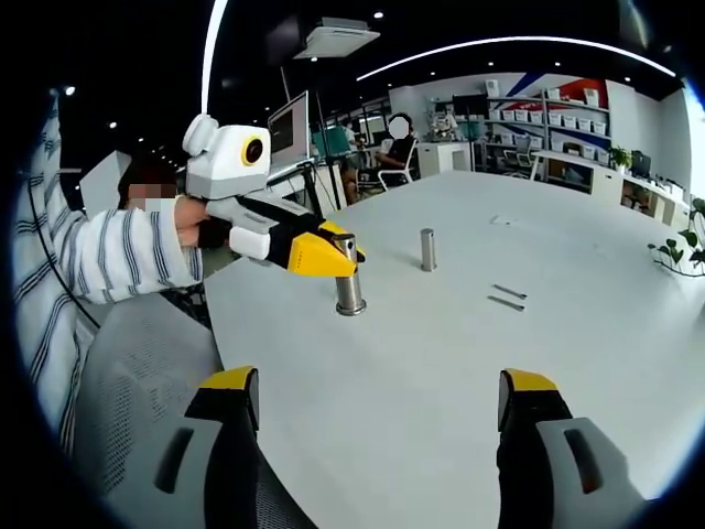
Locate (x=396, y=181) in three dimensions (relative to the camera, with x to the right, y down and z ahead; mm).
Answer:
(296, -910, 2281)

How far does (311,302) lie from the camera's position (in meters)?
0.34

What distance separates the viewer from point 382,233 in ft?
1.66

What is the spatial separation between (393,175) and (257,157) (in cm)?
226.7

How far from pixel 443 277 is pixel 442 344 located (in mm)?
126

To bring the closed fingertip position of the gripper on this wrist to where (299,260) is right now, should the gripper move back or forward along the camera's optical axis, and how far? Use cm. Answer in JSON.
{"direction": "forward", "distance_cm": 3.3}

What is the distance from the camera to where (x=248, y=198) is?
19.0 cm

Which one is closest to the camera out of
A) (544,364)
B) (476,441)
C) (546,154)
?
(476,441)

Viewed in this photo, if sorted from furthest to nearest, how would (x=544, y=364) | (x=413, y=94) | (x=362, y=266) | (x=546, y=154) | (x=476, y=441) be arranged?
(x=413, y=94) → (x=546, y=154) → (x=362, y=266) → (x=544, y=364) → (x=476, y=441)

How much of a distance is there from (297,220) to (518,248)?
37.3cm

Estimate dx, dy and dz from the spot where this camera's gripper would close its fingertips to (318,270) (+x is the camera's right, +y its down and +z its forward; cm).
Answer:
(-3.8, -6.1, 3.7)

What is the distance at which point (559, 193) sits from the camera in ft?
1.99

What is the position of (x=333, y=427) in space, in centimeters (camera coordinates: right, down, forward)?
(-3.1, 14.1, 17.3)

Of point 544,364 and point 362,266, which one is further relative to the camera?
point 362,266

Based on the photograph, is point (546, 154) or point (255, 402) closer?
point (255, 402)

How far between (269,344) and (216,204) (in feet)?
0.64

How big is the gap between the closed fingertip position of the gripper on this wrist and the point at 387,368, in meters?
0.10

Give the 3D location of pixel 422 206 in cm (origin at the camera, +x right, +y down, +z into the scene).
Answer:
(15.4, -17.6, 62.6)

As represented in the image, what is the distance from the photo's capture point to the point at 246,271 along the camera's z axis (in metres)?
0.47

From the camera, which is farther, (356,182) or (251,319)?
(356,182)

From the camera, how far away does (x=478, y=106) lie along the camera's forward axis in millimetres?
2781

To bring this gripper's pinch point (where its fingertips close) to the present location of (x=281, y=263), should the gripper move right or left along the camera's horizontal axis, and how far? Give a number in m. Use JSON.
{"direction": "left", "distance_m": 0.067}

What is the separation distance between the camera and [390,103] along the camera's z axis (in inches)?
199.37

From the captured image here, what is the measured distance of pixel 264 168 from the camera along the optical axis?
192 millimetres

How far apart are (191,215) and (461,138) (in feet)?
15.57

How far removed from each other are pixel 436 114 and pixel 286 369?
5.31 metres

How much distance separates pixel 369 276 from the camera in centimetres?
37.3
